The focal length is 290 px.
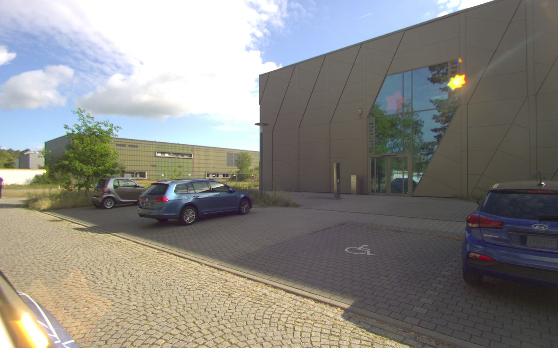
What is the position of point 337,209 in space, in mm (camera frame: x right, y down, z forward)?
(2678, 1517, 12322)

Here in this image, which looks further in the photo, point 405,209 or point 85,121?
point 85,121

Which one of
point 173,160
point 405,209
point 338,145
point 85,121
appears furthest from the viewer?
point 173,160

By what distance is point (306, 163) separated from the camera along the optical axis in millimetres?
22037

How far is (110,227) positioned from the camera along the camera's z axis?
372 inches

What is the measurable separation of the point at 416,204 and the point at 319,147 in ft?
29.4

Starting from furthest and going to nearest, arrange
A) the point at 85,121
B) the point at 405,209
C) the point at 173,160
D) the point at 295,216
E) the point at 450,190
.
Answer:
the point at 173,160 > the point at 85,121 > the point at 450,190 > the point at 405,209 > the point at 295,216

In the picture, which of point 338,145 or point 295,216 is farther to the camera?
point 338,145

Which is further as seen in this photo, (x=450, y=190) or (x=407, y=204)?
(x=450, y=190)

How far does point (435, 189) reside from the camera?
16211 millimetres

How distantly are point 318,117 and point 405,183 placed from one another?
7.57 meters

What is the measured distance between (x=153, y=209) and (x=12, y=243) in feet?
10.8

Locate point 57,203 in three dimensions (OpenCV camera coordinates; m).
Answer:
(-11.46, 1.58, 15.33)

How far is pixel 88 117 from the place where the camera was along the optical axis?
55.6ft

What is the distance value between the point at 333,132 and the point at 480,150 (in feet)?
28.4

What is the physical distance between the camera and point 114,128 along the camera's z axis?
58.7 ft

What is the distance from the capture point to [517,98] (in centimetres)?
1397

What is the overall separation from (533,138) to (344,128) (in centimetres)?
982

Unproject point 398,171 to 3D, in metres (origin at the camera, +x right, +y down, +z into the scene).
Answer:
(7.53, -0.09, 17.58)

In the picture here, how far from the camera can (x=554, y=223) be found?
10.7ft

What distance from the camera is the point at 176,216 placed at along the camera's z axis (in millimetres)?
9124

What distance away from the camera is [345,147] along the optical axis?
19859mm

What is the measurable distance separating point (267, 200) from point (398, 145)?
3301 cm
